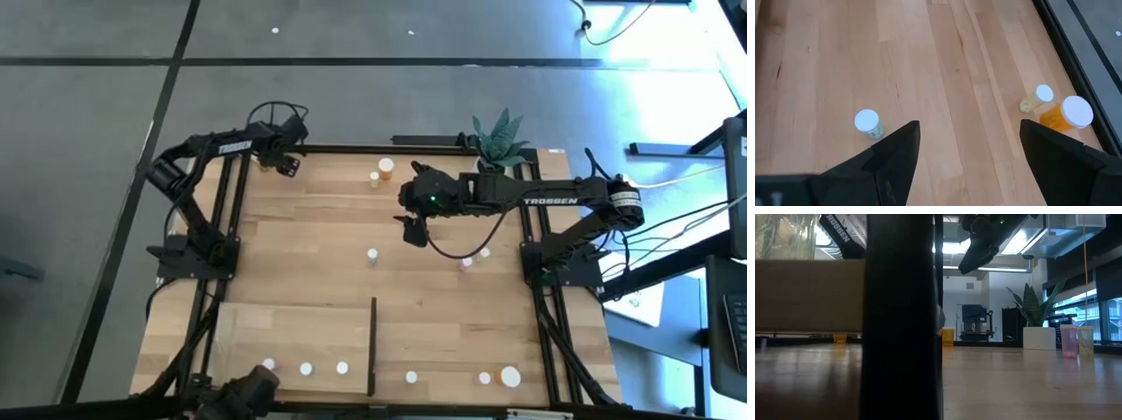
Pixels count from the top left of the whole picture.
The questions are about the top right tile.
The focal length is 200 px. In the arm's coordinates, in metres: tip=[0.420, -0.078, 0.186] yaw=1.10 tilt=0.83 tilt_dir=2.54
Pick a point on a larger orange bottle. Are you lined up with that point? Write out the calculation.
Larger orange bottle: at (1065, 114)
Going straight down, the gripper lands at: (943, 169)
Offset right in the image: about 0.163 m
Offset up in the image: about 0.068 m
Image right, in the arm's axes = (cos(yaw), sin(yaw)) = (cos(1.10), sin(1.10)) = (0.454, 0.891)
Image up, in the arm's axes = (-sin(yaw), cos(yaw)) = (-0.891, 0.454)
Move = offset right * image right + offset up * image up = 0.163 * (0.454, 0.891) + 0.068 * (-0.891, 0.454) = (0.013, 0.176) m
Goal = tip + move = (0.420, -0.078) + (0.013, 0.176) = (0.433, 0.098) m
Length of the move = sqrt(0.013^2 + 0.176^2) = 0.176 m
Lined up (within 0.02 m)? 0.176 >= 0.02, so no
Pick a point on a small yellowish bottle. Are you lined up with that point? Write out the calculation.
Small yellowish bottle: at (1037, 98)
Going straight down, the gripper lands at: (943, 169)
Offset right in the image: about 0.130 m
Offset up in the image: about 0.094 m
Image right, in the arm's axes = (cos(yaw), sin(yaw)) = (cos(1.10), sin(1.10)) = (0.454, 0.891)
Image up, in the arm's axes = (-sin(yaw), cos(yaw)) = (-0.891, 0.454)
Move = offset right * image right + offset up * image up = 0.130 * (0.454, 0.891) + 0.094 * (-0.891, 0.454) = (-0.025, 0.159) m
Goal = tip + move = (0.420, -0.078) + (-0.025, 0.159) = (0.395, 0.081) m
Length of the move = sqrt((-0.025)^2 + 0.159^2) = 0.161 m
Lined up (within 0.02 m)? 0.161 >= 0.02, so no
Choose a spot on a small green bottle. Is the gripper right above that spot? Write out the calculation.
Small green bottle: at (868, 124)
Going straight down, the gripper lands at: (943, 169)
Offset right in the image: about -0.094 m
Offset up in the image: about 0.041 m
Image right, in the arm's axes = (cos(yaw), sin(yaw)) = (cos(1.10), sin(1.10)) = (0.454, 0.891)
Image up, in the arm's axes = (-sin(yaw), cos(yaw)) = (-0.891, 0.454)
Move = offset right * image right + offset up * image up = -0.094 * (0.454, 0.891) + 0.041 * (-0.891, 0.454) = (-0.079, -0.065) m
Goal = tip + move = (0.420, -0.078) + (-0.079, -0.065) = (0.341, -0.143) m
Length of the move = sqrt((-0.079)^2 + (-0.065)^2) = 0.102 m
Lined up (within 0.02 m)? 0.102 >= 0.02, so no
